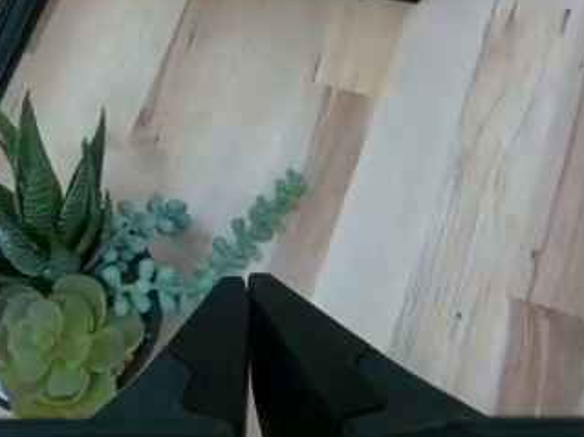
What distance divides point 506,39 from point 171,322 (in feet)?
0.794

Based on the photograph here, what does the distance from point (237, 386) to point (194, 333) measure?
0.048ft

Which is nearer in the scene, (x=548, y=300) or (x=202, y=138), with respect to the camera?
(x=548, y=300)

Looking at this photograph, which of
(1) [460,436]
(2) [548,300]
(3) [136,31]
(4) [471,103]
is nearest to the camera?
(1) [460,436]

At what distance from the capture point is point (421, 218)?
1.071 feet

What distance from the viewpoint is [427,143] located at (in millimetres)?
336

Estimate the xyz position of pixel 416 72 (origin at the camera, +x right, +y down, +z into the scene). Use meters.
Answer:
(0.068, -0.082, 0.346)

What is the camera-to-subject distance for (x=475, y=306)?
31.4 cm

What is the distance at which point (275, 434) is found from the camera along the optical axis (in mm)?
87

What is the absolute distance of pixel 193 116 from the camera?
0.347 metres

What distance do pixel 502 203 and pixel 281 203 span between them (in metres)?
0.113

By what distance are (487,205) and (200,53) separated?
18.4 centimetres

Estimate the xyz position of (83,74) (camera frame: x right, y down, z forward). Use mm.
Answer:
(-133, -92, 358)

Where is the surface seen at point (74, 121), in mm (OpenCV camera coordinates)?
(-135, -60, 351)

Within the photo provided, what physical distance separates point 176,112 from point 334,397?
0.305 metres

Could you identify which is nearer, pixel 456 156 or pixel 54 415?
pixel 54 415

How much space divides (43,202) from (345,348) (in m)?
0.187

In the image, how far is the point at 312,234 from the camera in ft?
1.073

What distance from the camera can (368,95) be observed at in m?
0.345

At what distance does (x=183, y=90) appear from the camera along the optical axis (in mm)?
352

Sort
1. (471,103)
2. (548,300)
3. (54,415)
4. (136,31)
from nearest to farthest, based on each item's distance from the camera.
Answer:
(54,415)
(548,300)
(471,103)
(136,31)

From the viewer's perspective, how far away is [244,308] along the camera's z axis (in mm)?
90

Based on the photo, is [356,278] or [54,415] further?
[356,278]
